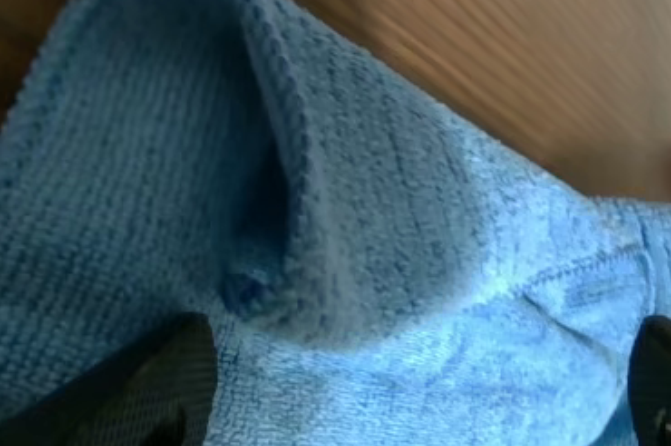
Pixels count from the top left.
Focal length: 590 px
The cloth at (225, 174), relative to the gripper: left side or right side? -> Pretty sure it's left.
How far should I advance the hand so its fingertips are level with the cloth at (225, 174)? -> Approx. 2.0 centimeters.
